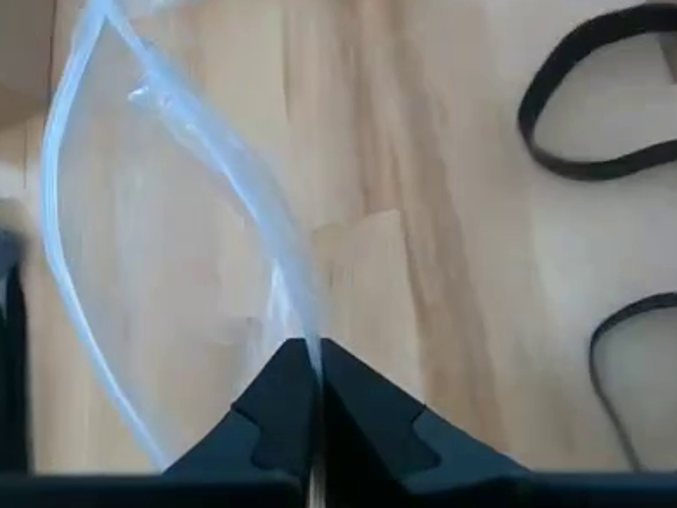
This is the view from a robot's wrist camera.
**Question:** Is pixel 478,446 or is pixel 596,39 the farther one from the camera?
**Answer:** Farther: pixel 596,39

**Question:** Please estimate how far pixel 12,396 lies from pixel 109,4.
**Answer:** It comes to 0.235 m.

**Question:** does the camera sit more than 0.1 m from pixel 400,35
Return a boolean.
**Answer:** True

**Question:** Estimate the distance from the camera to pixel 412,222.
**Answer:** Maybe 0.216 m.

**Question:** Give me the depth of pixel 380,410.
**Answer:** Looks like 0.074 m.

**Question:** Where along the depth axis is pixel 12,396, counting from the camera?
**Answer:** 0.288 m.

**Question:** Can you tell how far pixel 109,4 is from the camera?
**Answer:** 0.320 m.

